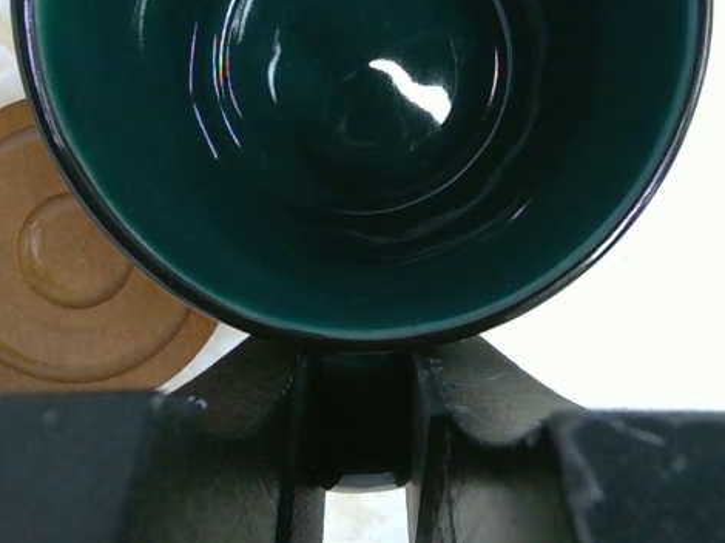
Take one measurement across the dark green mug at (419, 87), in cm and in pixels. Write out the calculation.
Real span ≈ 8.7 cm
Endpoints: (26, 87), (699, 87)
Span in pixels = 699 - 26 = 673 px
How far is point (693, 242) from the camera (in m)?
0.249
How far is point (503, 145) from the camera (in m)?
0.134
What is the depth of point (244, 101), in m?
0.136
